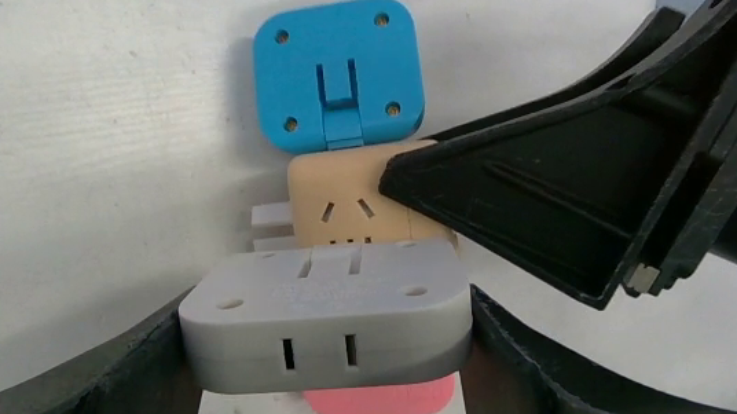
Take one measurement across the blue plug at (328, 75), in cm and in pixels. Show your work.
True span ≈ 6.3 cm
Endpoints: (256, 85), (418, 65)
Span in pixels = √((418 − 256)² + (85 − 65)²) = 163 px
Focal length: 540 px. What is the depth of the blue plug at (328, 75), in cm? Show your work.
Distance = focal length × true span ÷ span in pixels = 540 × 6.3 ÷ 163 = 20.9 cm
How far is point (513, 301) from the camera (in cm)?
30.9
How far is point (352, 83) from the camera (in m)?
0.208
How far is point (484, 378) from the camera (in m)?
0.114
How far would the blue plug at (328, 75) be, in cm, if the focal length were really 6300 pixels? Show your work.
Distance = focal length × true span ÷ span in pixels = 6300 × 6.3 ÷ 163 = 243.5 cm
